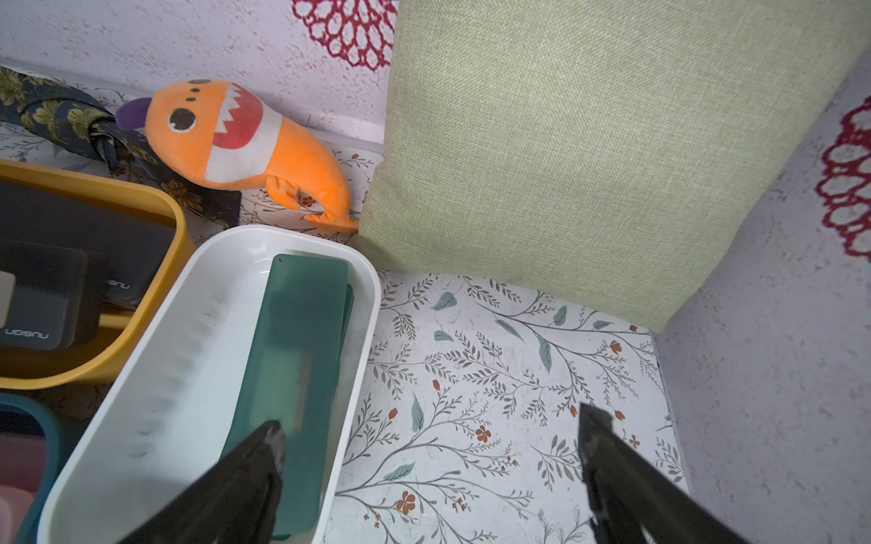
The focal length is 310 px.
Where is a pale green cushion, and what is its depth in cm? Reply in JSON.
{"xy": [594, 129], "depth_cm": 23.6}
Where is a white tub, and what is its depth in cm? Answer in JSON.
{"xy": [155, 435], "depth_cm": 24.6}
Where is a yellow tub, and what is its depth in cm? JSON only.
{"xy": [89, 363], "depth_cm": 20.9}
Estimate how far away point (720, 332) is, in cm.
37.0
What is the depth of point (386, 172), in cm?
30.8
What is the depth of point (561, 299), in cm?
39.6
